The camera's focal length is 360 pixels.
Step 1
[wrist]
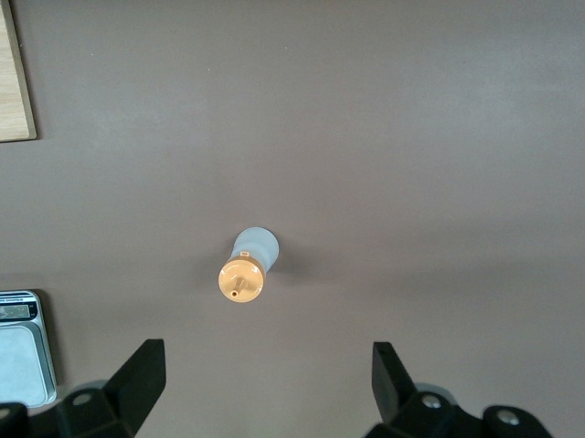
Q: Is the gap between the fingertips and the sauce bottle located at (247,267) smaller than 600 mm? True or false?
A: True.
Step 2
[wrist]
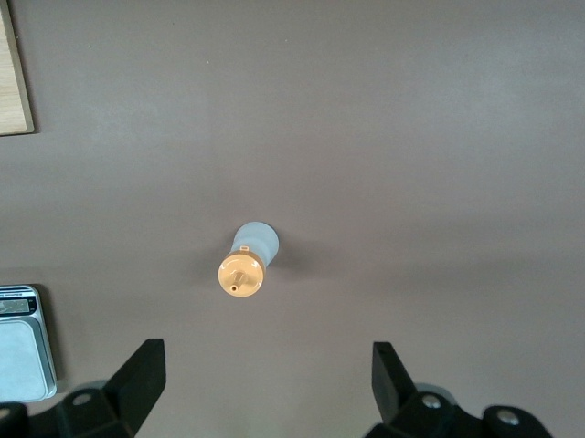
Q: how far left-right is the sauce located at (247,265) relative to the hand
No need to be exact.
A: 42 mm to the left.
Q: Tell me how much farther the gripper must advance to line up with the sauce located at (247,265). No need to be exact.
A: 245 mm.
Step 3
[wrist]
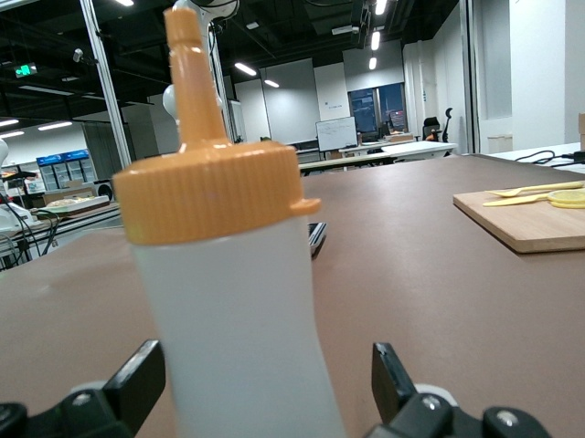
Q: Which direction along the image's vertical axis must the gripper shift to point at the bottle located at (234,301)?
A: Up.
